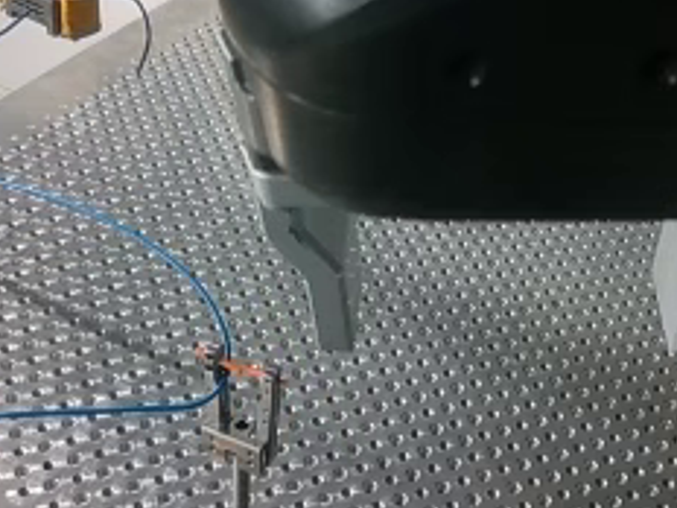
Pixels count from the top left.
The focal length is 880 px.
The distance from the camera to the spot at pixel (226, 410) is forty centimetres.
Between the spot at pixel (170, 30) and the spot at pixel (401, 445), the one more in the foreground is the spot at pixel (401, 445).
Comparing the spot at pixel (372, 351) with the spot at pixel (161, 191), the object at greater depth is the spot at pixel (161, 191).
